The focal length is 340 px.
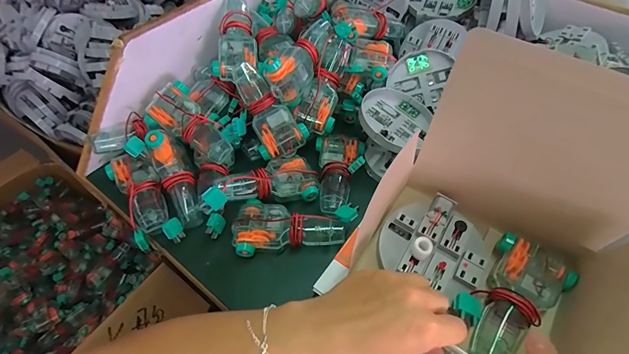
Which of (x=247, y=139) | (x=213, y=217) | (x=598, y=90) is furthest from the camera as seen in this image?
(x=247, y=139)

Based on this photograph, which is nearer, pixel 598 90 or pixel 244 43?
pixel 598 90

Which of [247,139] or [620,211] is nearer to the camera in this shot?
[620,211]

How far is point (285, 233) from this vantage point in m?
0.380

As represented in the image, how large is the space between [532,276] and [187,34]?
478 millimetres

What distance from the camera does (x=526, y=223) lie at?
1.065ft

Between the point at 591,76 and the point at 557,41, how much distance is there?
0.933 ft

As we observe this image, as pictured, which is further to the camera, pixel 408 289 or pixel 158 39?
pixel 158 39

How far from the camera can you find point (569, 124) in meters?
0.262

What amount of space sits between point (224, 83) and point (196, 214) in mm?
184

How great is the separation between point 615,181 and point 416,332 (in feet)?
0.609

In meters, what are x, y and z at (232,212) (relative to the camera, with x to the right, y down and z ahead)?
(-0.098, 0.043, 0.408)

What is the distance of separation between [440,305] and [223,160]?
28.7 centimetres

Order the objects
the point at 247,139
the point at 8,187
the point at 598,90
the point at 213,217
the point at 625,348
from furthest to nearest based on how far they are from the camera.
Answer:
the point at 8,187 → the point at 247,139 → the point at 213,217 → the point at 598,90 → the point at 625,348

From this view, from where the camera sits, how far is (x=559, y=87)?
0.256m

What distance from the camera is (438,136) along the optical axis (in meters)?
0.320

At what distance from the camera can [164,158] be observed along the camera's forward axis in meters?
0.410

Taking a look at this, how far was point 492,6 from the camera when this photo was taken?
423 millimetres

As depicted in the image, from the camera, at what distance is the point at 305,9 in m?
0.449

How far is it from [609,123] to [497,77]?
0.269ft

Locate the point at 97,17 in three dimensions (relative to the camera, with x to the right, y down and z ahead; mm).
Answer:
(-450, -330, 709)

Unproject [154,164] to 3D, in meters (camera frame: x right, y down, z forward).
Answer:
(-0.191, -0.015, 0.409)

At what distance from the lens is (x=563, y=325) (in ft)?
0.964
